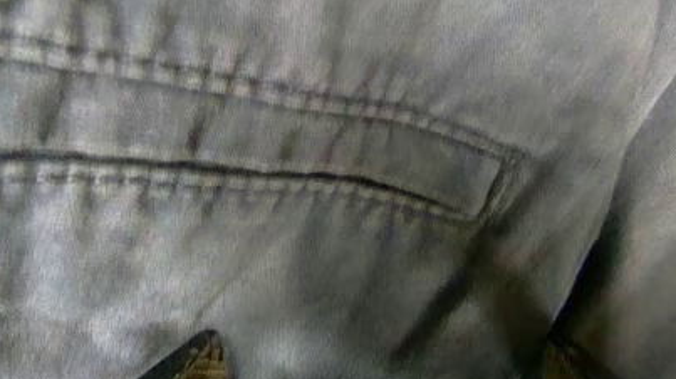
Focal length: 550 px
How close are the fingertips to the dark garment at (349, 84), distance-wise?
4.9 cm.

